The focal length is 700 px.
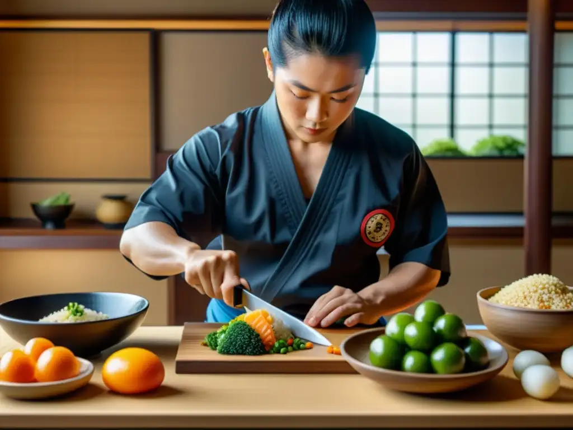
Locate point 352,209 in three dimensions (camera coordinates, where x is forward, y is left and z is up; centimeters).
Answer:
(184, -17, 2)

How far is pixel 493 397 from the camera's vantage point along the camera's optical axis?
127cm

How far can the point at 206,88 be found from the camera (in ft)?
15.6

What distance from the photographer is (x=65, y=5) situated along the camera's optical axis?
462 centimetres

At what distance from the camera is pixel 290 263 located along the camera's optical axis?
1838mm

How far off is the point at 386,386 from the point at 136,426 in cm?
44

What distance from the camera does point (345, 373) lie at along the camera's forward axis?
1.41 m

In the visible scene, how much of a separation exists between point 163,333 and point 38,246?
2.97m

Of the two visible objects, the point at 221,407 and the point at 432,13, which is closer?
the point at 221,407

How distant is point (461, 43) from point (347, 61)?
180 inches

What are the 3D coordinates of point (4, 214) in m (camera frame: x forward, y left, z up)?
(4.99, 2.01, 0.00)

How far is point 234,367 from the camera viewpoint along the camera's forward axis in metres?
1.42

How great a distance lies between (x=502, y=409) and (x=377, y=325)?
71 centimetres

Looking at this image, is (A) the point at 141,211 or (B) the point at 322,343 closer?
(B) the point at 322,343

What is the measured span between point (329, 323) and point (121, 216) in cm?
307

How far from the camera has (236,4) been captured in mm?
4605

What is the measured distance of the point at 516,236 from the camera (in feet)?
15.0

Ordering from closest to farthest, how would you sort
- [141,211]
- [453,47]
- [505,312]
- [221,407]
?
[221,407]
[505,312]
[141,211]
[453,47]

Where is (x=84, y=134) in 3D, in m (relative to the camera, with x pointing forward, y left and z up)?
(4.88, 1.41, 0.56)

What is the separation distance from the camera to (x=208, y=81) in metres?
4.75

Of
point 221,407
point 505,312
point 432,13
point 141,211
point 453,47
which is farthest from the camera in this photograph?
point 453,47

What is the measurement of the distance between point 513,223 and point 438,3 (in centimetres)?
156

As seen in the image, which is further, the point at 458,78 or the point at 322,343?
the point at 458,78
